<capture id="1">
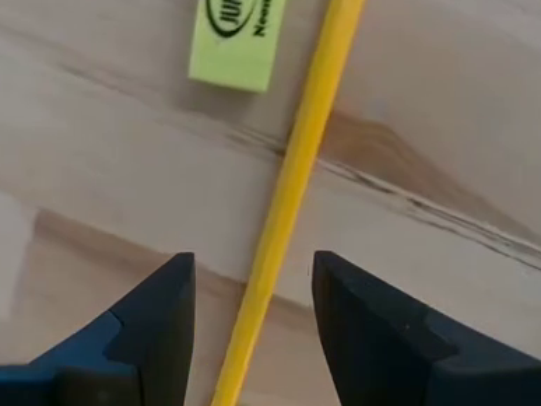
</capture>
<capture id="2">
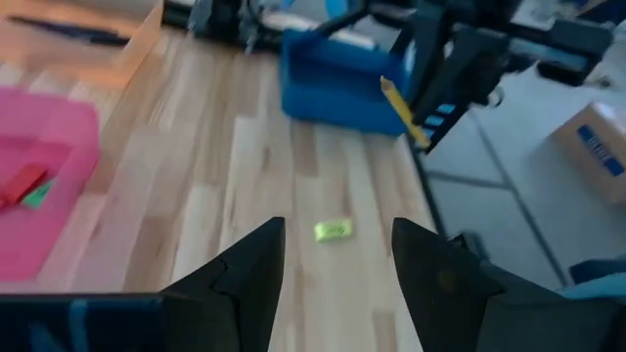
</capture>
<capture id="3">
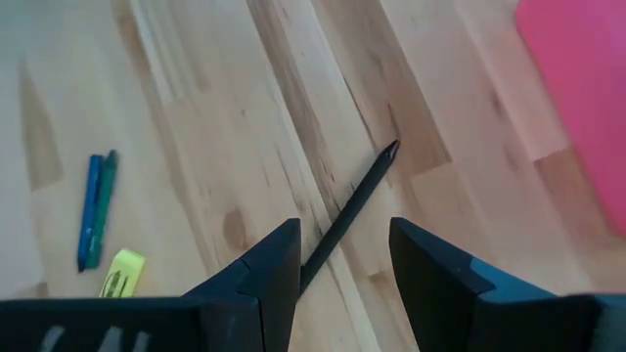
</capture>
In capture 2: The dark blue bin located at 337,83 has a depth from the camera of 64.0 centimeters.
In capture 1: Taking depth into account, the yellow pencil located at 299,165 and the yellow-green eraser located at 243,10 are 4.0 centimeters apart.
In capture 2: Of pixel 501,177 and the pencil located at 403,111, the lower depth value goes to the pencil located at 403,111.
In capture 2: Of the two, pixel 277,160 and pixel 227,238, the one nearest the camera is pixel 227,238.
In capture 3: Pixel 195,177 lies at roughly 22.9 centimeters from the camera.
